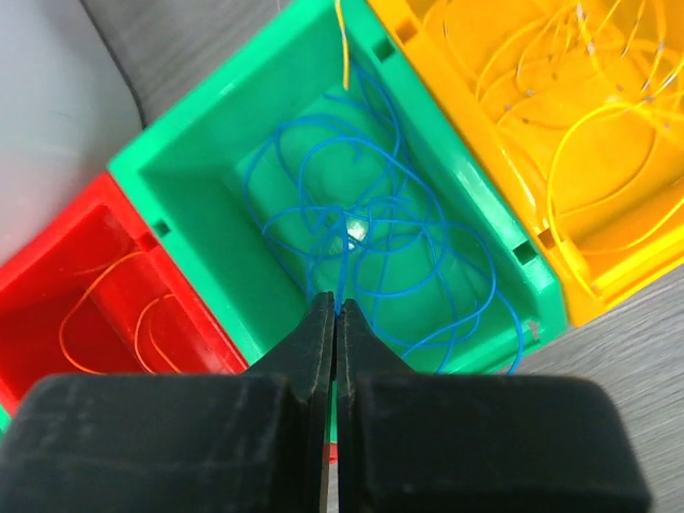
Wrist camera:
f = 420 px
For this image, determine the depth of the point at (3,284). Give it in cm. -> 18.8 centimeters, roughly.
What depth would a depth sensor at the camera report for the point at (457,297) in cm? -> The camera is 23.2 centimeters from the point at (457,297).
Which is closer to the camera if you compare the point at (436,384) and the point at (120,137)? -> I'd say the point at (436,384).
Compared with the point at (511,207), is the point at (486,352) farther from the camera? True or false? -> True
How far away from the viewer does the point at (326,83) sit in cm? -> 21.0 centimeters from the camera.
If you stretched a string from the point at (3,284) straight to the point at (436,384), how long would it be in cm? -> Roughly 22.3 centimeters.
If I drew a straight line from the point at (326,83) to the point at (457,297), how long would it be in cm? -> It comes to 13.3 centimeters.
